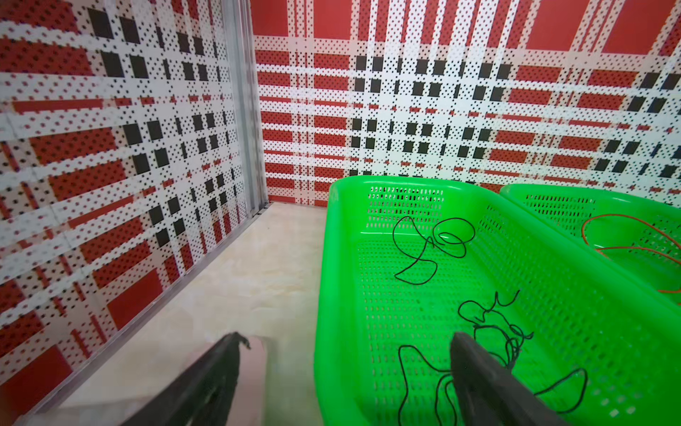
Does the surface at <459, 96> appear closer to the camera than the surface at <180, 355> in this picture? no
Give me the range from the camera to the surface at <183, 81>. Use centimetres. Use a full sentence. The depth of the surface at <183, 81> is 35.2 cm.
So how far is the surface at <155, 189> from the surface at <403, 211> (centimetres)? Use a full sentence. A string stretched from the surface at <155, 189> to the surface at <403, 211> would measure 37.6 cm.
